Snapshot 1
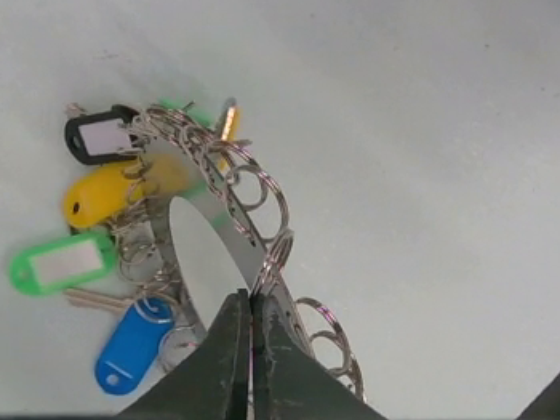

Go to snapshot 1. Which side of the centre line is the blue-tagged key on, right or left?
left
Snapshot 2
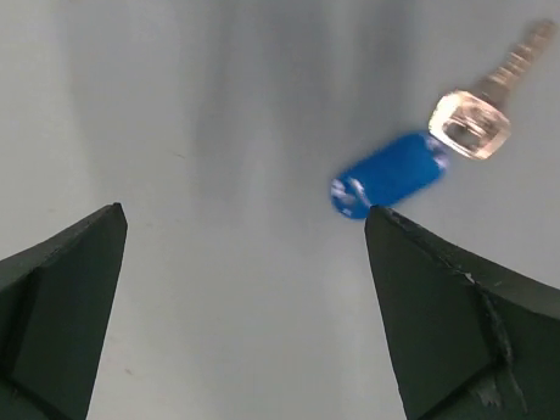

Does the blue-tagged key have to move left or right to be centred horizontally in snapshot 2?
left
